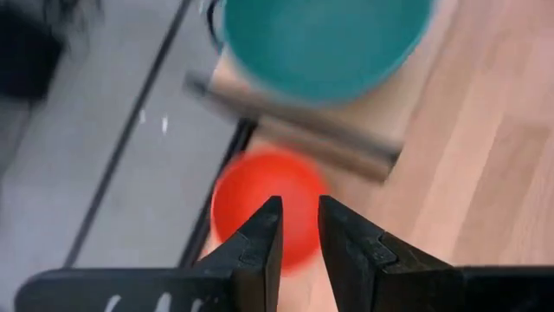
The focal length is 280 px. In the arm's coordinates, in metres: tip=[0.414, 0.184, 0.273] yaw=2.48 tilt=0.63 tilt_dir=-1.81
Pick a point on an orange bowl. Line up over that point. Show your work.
Orange bowl: at (268, 172)
Going straight down, the gripper lands at: (348, 216)
Offset right in the picture ≈ -0.106 m
Offset up in the picture ≈ 0.061 m
Picture right, in the arm's axes = (cos(yaw), sin(yaw)) = (cos(2.48), sin(2.48)) = (-0.789, 0.614)
Picture up, in the arm's axes = (-sin(yaw), cos(yaw)) = (-0.614, -0.789)
Move = offset right × picture right + offset up × picture up = -0.106 × (-0.789, 0.614) + 0.061 × (-0.614, -0.789) = (0.046, -0.113) m
Target = tip + move = (0.414, 0.184) + (0.046, -0.113) = (0.460, 0.071) m
Distance to move = √(0.046² + (-0.113)²) = 0.122 m
Lined up already (within 0.02 m)? 0.122 ≥ 0.02, so no
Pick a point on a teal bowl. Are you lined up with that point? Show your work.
Teal bowl: at (320, 48)
Going straight down, the gripper lands at: (348, 216)
Offset right in the picture ≈ -0.007 m
Offset up in the picture ≈ 0.146 m
Picture right, in the arm's axes = (cos(yaw), sin(yaw)) = (cos(2.48), sin(2.48)) = (-0.789, 0.614)
Picture up, in the arm's axes = (-sin(yaw), cos(yaw)) = (-0.614, -0.789)
Move = offset right × picture right + offset up × picture up = -0.007 × (-0.789, 0.614) + 0.146 × (-0.614, -0.789) = (-0.084, -0.119) m
Target = tip + move = (0.414, 0.184) + (-0.084, -0.119) = (0.330, 0.065) m
Distance to move = √((-0.084)² + (-0.119)²) = 0.146 m
Lined up (within 0.02 m)? 0.146 ≥ 0.02, so no
